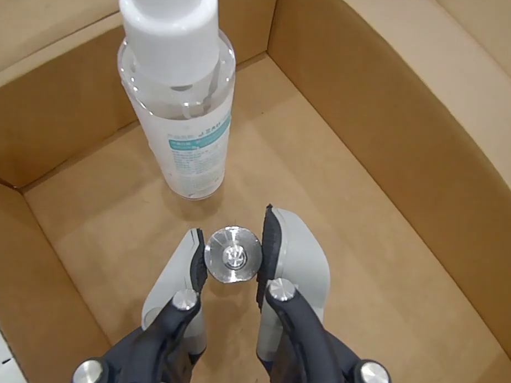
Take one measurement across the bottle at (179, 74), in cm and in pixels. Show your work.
Physical span ≈ 3.9 cm
Opposite edges: (119, 74), (235, 74)
Apparent span = 235 - 119 = 116 px
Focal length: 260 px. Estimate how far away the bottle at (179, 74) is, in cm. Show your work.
Depth = focal length · physical span / apparent span = 260 · 3.9 / 116 = 8.7 cm
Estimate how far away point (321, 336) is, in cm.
7.5
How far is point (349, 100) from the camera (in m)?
0.167
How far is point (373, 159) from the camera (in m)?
0.177
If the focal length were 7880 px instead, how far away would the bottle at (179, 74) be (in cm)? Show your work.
Depth = focal length · physical span / apparent span = 7880 · 3.9 / 116 = 264.9 cm
